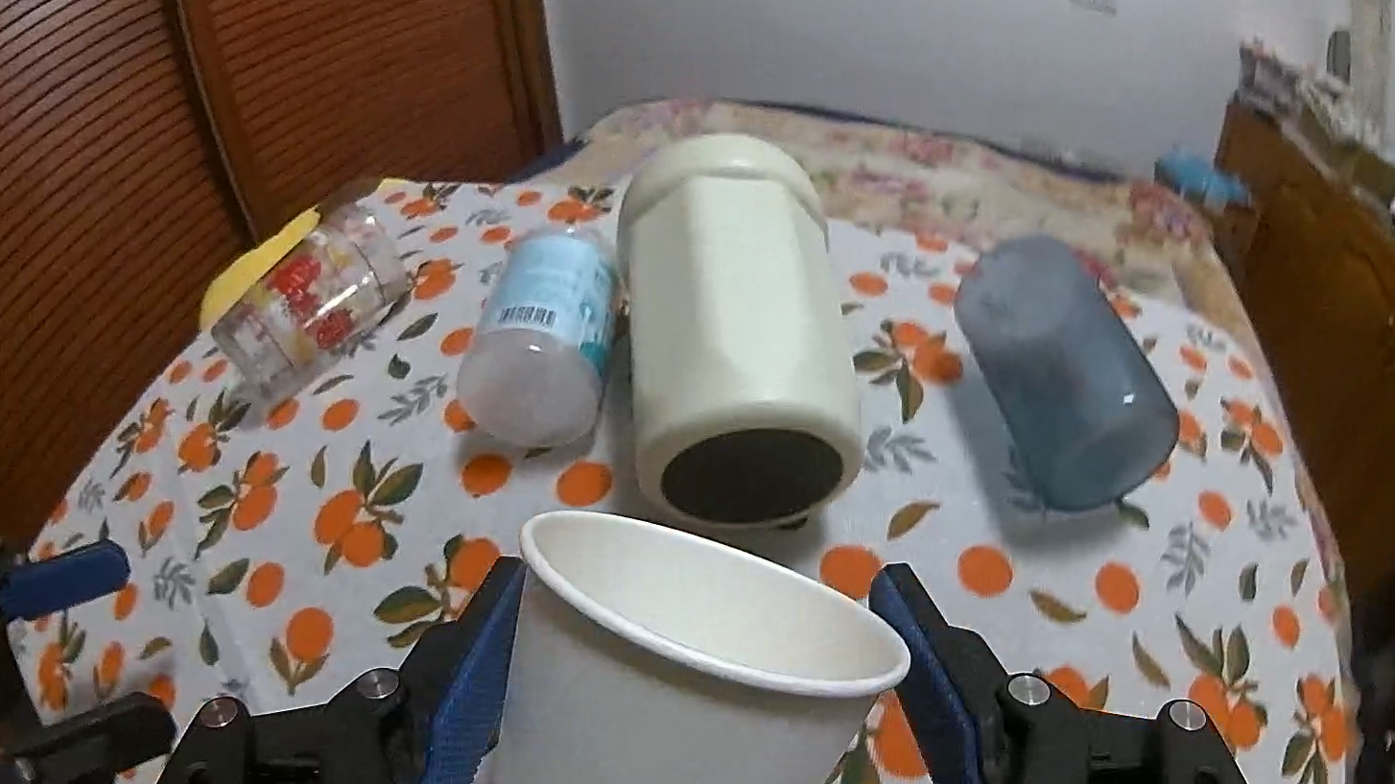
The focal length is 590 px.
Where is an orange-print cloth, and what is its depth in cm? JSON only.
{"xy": [298, 541], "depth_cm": 19.8}
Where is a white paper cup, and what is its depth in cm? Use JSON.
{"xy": [688, 689], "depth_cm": 7.1}
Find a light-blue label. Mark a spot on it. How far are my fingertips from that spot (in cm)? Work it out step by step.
Where the fingertips would meet: pixel (706, 576), depth ≈ 12.9 cm
Light-blue label: pixel (555, 286), depth ≈ 21.5 cm
Ahead = object depth - fingertip depth = 21.5 - 12.9 = 8.6 cm
Right of the fingertips ≈ -5.7 cm
Down from the fingertips ≈ -8.5 cm
Straight-line distance = √(ahead² + right² + down²) = √(8.6² + (-5.7)² + (-8.5)²) = 13.4 cm
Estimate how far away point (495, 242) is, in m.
0.350
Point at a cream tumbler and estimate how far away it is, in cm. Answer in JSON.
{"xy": [746, 412], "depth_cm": 15.1}
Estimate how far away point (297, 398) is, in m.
0.258
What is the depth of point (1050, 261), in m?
0.203
